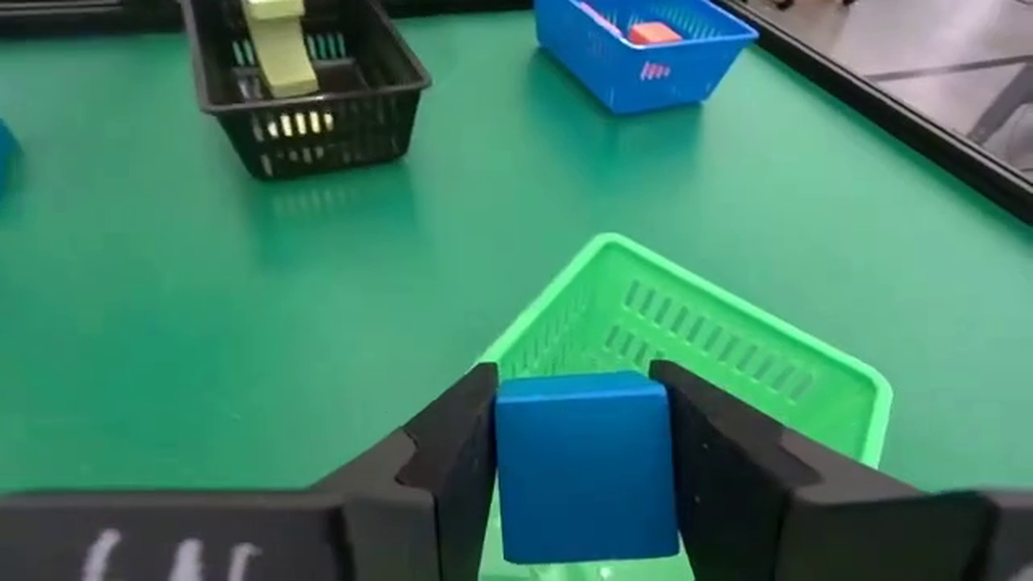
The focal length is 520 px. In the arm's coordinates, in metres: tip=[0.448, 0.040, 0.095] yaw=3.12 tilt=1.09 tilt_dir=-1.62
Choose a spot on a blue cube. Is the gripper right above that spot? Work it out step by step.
Blue cube: at (585, 465)
Where the gripper would land: (535, 535)
Gap right in the image: about -0.001 m
Gap up in the image: about -0.023 m, after correcting for the viewing angle (in raw pixels, the point is above the landing spot)
Image right, in the arm's axes = (cos(yaw), sin(yaw)) = (cos(3.12), sin(3.12)) = (-1.000, 0.022)
Image up, in the arm's axes = (-sin(yaw), cos(yaw)) = (-0.022, -1.000)
Move = gap right * image right + gap up * image up = -0.001 * (-1.000, 0.022) + (-0.023) * (-0.022, -1.000) = (0.002, 0.023) m
Target = tip + move = (0.448, 0.040) + (0.002, 0.023) = (0.450, 0.063) m
Distance to move = sqrt(0.002^2 + 0.023^2) = 0.023 m
Lined up (within 0.02 m)? 0.023 >= 0.02, so no
